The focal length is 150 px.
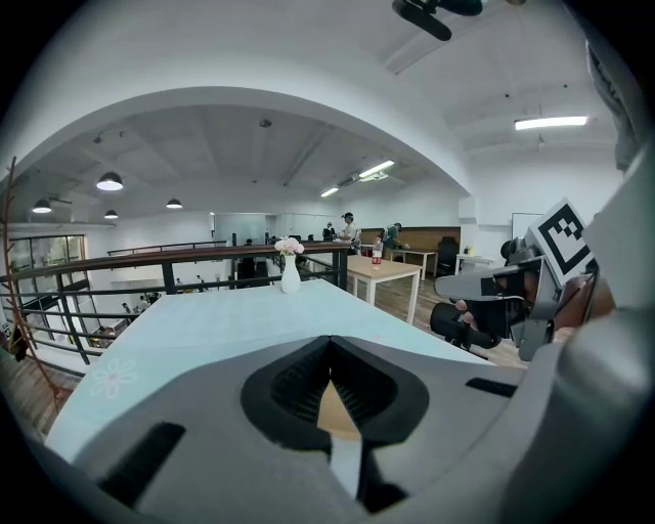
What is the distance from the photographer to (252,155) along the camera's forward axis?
12.263 feet

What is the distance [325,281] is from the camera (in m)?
1.003

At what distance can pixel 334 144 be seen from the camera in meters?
3.303

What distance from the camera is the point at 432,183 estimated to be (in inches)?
140.66

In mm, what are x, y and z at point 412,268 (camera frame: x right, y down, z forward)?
(914, 75, 1500)

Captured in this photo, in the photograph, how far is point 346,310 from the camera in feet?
2.006

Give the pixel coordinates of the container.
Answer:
(333, 411)

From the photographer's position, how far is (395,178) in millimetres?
3865

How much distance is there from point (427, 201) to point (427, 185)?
46.2cm

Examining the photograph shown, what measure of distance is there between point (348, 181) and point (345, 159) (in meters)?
0.691

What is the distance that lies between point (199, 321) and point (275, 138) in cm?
423.7

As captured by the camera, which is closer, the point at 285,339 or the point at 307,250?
the point at 285,339

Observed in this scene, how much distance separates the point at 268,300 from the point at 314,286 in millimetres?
308

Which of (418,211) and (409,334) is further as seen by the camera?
(418,211)

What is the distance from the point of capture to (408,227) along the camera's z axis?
4411mm

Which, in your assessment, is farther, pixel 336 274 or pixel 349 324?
pixel 336 274

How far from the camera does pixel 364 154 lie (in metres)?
3.675

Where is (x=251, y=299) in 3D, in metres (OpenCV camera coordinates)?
(-0.363, 0.184, 0.700)
